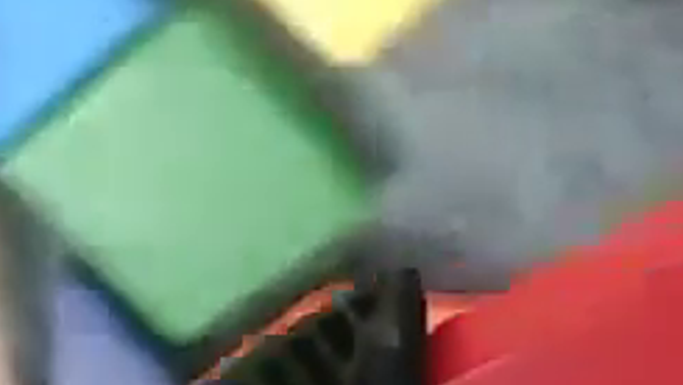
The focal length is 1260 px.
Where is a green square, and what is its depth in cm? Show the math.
Pixel: (190, 174)
Opposite edges: (94, 267), (305, 84)
Apparent size = √((305 − 94)² + (267 − 84)²) = 279 px
Physical size ≈ 3.7 cm
Depth = focal length × physical size / apparent size = 1260 × 3.7 / 279 = 16.7 cm
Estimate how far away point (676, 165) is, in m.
0.166
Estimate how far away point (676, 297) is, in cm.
10.7
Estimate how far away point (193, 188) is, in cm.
16.0
